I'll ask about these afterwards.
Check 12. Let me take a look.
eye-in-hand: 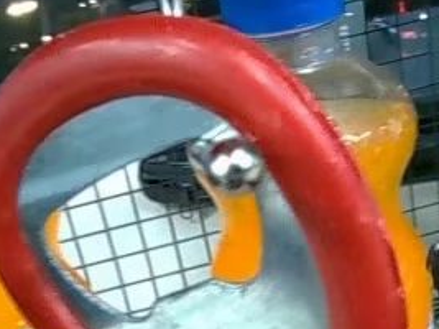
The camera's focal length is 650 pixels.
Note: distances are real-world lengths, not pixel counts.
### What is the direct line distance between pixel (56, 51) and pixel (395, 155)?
11.6 cm

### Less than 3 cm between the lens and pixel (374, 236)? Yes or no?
no

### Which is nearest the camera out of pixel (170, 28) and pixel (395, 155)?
pixel (170, 28)

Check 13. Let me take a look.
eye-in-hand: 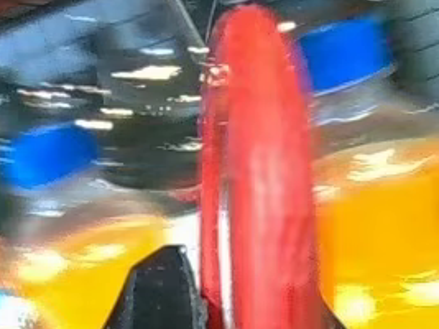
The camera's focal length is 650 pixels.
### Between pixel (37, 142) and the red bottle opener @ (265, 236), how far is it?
17.4 cm

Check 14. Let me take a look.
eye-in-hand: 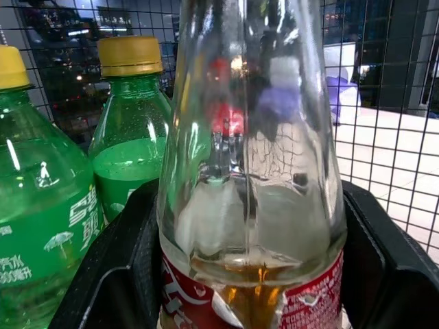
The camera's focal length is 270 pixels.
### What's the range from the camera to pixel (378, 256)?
6.0 cm

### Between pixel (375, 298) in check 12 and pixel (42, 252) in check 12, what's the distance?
3.7 cm

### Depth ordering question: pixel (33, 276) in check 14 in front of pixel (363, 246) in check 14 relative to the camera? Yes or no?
no

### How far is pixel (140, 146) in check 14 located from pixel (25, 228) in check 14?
5.7 cm

